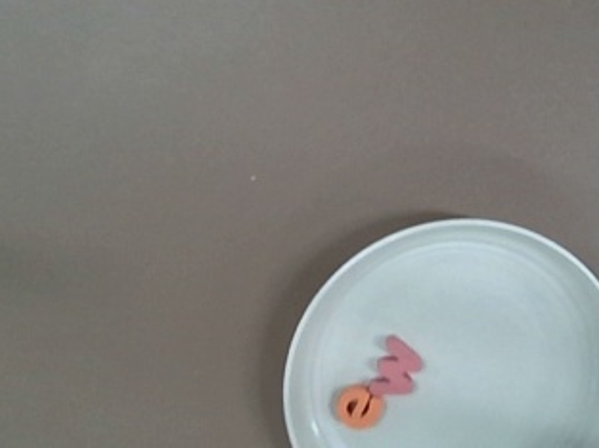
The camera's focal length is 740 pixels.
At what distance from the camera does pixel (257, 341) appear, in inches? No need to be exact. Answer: ~17 in
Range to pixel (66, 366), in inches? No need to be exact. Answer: ~17 in
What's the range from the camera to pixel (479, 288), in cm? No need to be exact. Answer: ~42 cm
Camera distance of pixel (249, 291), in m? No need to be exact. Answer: ~0.43 m
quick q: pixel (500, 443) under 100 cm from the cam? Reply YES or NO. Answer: YES
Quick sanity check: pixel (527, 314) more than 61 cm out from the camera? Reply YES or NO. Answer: NO
